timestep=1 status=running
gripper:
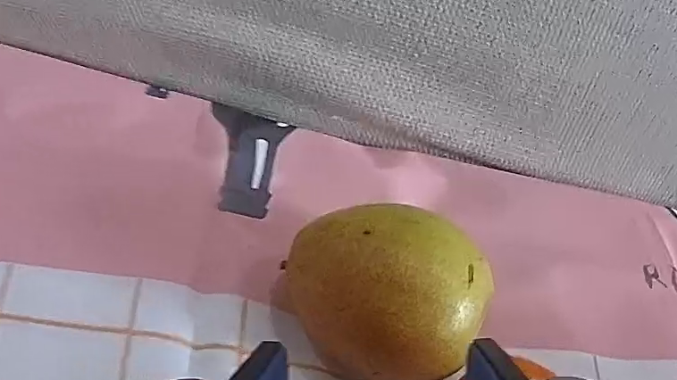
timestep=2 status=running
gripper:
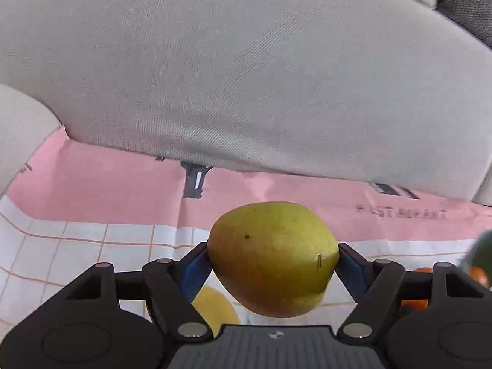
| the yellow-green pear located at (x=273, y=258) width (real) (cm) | 6.0 |
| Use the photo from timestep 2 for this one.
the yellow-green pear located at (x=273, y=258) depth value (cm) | 11.2 |
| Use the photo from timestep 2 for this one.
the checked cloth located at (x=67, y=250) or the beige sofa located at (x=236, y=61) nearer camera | checked cloth |
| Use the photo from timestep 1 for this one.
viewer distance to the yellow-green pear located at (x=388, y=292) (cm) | 19.7 |
